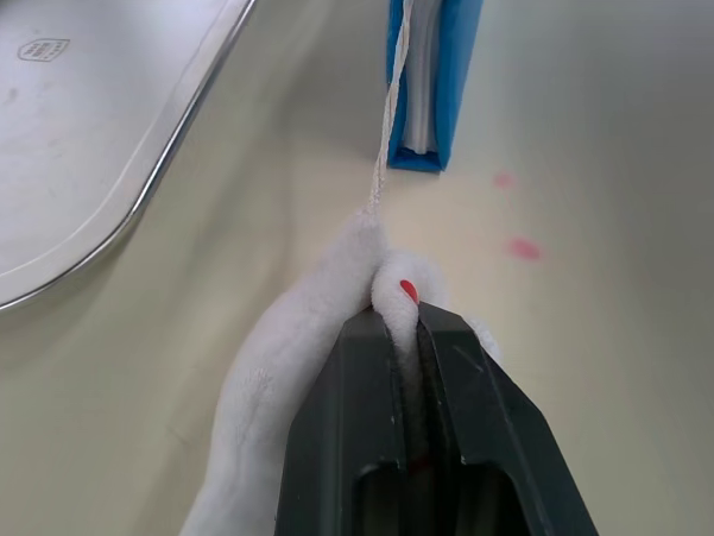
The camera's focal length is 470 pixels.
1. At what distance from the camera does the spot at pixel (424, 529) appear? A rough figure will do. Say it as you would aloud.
Seven centimetres.
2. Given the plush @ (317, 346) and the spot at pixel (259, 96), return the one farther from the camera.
The spot at pixel (259, 96).
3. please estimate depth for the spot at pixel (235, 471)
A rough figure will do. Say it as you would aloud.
Eight centimetres.
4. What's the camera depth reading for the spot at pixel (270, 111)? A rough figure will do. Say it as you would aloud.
Twenty centimetres.
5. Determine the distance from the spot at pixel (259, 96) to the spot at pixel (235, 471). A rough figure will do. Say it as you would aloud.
Seventeen centimetres.
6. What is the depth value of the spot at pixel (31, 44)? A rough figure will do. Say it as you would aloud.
Twenty-one centimetres.
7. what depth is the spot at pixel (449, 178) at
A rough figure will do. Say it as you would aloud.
Eighteen centimetres.
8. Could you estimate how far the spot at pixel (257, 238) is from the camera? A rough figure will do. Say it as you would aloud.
Seventeen centimetres.
